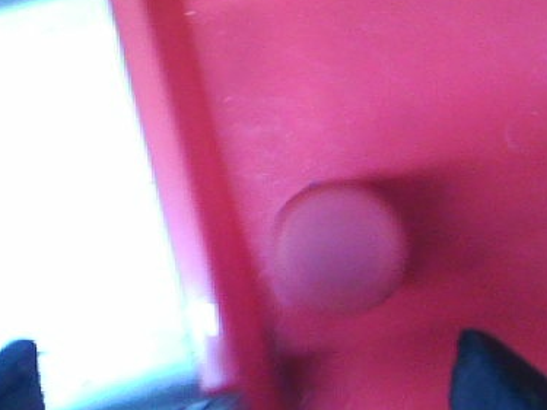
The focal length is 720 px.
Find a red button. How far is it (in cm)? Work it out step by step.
Position in the image: (337, 247)
Edge pixels: (274, 248), (408, 253)
Span in the image = √((408 − 274)² + (253 − 248)²) = 134 px
Real span ≈ 3.6 cm
Distance = focal length × real span ÷ span in the image = 720 × 3.6 ÷ 134 = 19.3 cm
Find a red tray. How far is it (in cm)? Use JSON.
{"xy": [541, 51], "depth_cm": 26.5}
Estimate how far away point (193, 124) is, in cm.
26.0
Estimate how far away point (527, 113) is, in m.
0.26
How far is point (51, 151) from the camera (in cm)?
28.4
